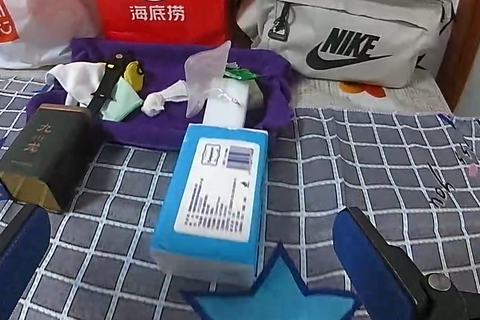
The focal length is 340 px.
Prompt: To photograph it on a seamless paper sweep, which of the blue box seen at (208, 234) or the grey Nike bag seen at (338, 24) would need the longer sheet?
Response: the grey Nike bag

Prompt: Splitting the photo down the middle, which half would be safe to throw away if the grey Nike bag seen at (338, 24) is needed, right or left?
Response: left

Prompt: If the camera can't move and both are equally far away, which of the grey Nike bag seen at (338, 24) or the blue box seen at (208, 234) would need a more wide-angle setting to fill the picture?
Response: the grey Nike bag

